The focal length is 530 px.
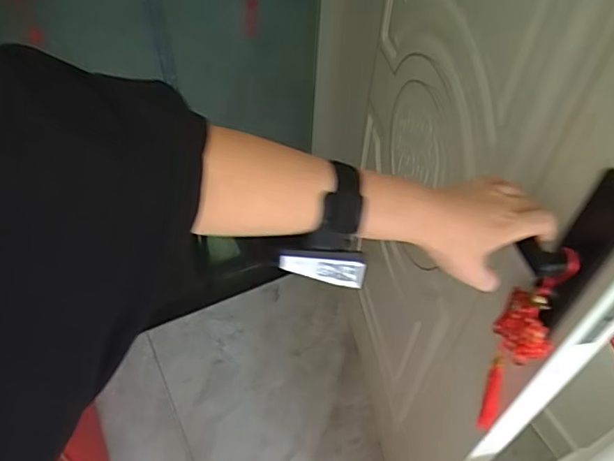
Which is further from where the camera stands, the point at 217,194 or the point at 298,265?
the point at 298,265

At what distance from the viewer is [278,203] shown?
378mm

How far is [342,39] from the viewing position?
1.228 m

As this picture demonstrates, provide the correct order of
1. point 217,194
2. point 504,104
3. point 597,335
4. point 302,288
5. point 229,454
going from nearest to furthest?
point 217,194 → point 597,335 → point 504,104 → point 229,454 → point 302,288

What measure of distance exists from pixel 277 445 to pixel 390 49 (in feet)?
2.976

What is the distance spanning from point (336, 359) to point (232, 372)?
27.3cm

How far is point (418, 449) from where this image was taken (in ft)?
3.641

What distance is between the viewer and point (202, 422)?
129.1cm

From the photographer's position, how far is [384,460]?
3.937 feet

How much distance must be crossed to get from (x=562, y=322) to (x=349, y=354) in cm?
100.1

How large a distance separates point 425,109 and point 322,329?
0.877 metres

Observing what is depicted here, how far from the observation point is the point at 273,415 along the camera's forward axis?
130.0 centimetres

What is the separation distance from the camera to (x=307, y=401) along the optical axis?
51.75 inches

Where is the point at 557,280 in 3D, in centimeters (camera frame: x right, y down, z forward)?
(22.1, 4.4, 47.0)

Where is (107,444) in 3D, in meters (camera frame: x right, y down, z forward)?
(-0.463, 0.495, 1.230)

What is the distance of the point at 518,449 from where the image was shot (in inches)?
48.15

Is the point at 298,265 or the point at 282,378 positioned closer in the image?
the point at 298,265

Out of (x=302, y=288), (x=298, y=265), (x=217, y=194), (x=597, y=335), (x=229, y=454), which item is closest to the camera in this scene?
(x=217, y=194)

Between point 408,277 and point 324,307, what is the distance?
2.151 feet

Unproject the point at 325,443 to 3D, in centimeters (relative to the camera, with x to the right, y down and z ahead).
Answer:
(4.5, 51.5, 128.7)

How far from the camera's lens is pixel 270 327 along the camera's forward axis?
1497 mm

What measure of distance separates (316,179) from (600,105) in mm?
288

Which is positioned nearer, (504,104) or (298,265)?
(298,265)
